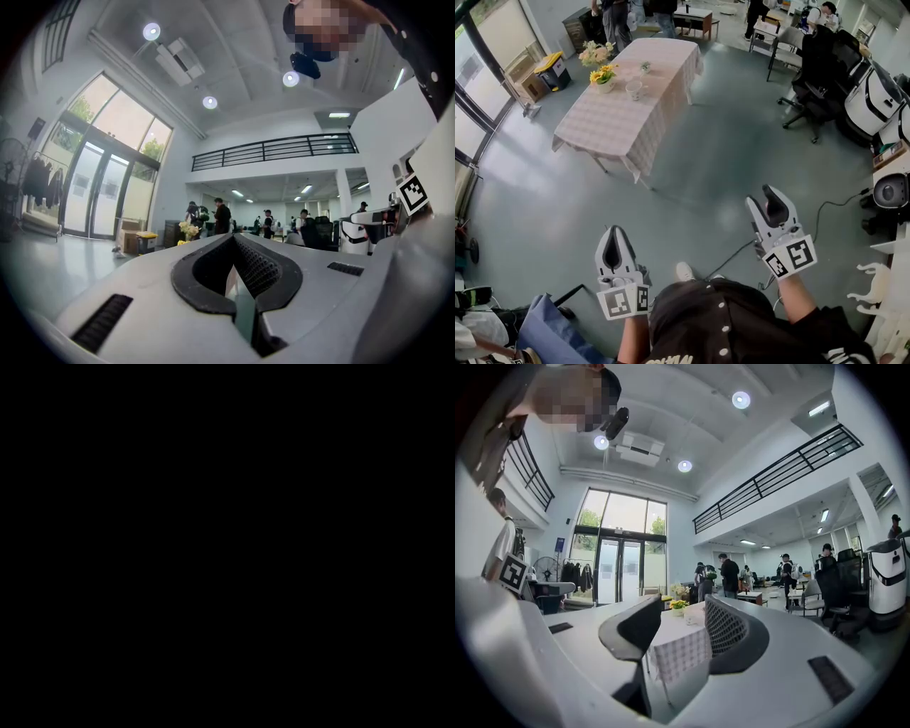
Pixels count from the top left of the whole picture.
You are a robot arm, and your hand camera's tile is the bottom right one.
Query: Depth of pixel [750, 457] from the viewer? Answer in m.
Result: Around 2.516 m.
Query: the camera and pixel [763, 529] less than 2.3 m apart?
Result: No.
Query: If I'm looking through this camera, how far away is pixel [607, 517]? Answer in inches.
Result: Estimated at 133.0 in.
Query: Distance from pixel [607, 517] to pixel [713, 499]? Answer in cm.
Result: I'd say 406.2 cm.
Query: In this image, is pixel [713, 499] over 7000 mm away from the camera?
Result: No.
